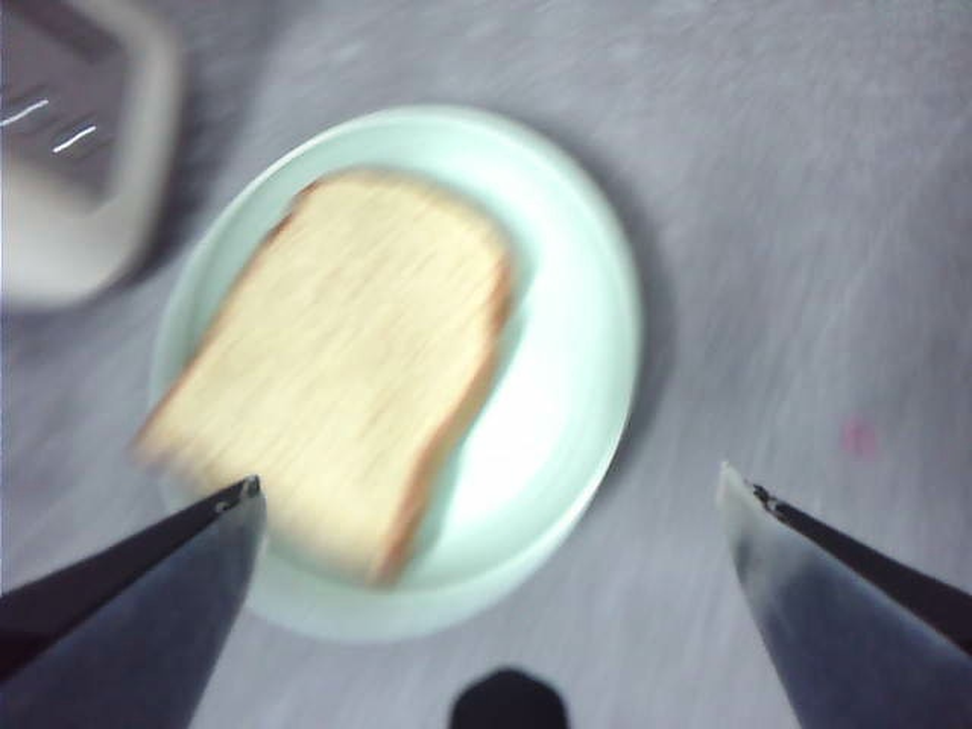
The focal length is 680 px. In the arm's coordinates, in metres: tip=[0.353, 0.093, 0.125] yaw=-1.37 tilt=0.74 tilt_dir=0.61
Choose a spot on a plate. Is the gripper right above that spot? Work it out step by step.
Plate: pixel (524, 471)
Going straight down, the gripper lands at: (605, 530)
Offset right in the picture ≈ -0.028 m
Offset up in the picture ≈ 0.021 m
Picture right, in the arm's axes = (cos(yaw), sin(yaw)) = (cos(-1.37), sin(-1.37)) = (0.199, -0.980)
Picture up, in the arm's axes = (-sin(yaw), cos(yaw)) = (0.980, 0.199)
Move = offset right * picture right + offset up * picture up = -0.028 * (0.199, -0.980) + 0.021 * (0.980, 0.199) = (0.015, 0.032) m
Goal = tip + move = (0.353, 0.093) + (0.015, 0.032) = (0.368, 0.125) m
Length of the move = sqrt(0.015^2 + 0.032^2) = 0.035 m
Lined up (within 0.02 m)? 0.035 >= 0.02, so no
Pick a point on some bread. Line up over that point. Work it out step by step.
Bread: pixel (339, 372)
Going straight down, the gripper lands at: (605, 530)
Offset right in the picture ≈ -0.094 m
Offset up in the picture ≈ 0.057 m
Picture right, in the arm's axes = (cos(yaw), sin(yaw)) = (cos(-1.37), sin(-1.37)) = (0.199, -0.980)
Picture up, in the arm's axes = (-sin(yaw), cos(yaw)) = (0.980, 0.199)
Move = offset right * picture right + offset up * picture up = -0.094 * (0.199, -0.980) + 0.057 * (0.980, 0.199) = (0.037, 0.103) m
Goal = tip + move = (0.353, 0.093) + (0.037, 0.103) = (0.390, 0.196) m
Length of the move = sqrt(0.037^2 + 0.103^2) = 0.109 m
Lined up before moving (within 0.02 m)? 0.109 >= 0.02, so no
